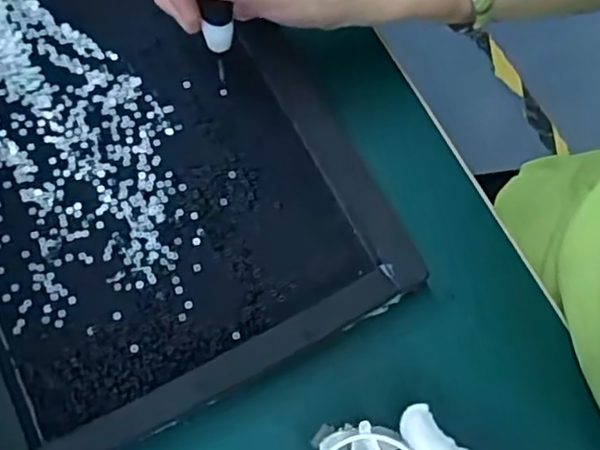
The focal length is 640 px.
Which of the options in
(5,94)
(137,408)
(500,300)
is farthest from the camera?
(5,94)

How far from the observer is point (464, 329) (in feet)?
1.099

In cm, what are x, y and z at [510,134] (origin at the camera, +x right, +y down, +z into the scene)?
(41.3, -17.7, 119.9)

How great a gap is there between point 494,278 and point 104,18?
27.2cm

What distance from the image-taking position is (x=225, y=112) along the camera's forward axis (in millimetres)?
361

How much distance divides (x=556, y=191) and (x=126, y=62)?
0.303 m

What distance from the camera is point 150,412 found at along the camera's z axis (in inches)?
11.98

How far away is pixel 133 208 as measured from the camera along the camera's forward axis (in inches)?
13.64

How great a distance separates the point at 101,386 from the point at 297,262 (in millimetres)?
110

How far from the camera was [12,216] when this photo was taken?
0.352 metres

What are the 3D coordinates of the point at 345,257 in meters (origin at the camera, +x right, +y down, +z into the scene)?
(0.025, 0.017, 0.330)

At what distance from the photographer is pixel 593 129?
3.639 ft

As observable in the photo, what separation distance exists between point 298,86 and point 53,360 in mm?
191

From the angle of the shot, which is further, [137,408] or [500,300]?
[500,300]

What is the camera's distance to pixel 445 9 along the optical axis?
0.335m

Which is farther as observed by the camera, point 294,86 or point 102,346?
point 294,86

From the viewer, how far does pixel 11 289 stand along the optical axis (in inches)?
13.37

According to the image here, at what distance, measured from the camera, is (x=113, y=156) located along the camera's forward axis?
1.172 ft

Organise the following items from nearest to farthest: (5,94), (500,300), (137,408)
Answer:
(137,408)
(500,300)
(5,94)

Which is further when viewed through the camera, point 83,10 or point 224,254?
point 83,10

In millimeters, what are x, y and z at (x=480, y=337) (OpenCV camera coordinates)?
(98, 61, 335)

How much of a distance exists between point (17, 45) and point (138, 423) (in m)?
0.230

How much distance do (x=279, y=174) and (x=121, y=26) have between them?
133 mm
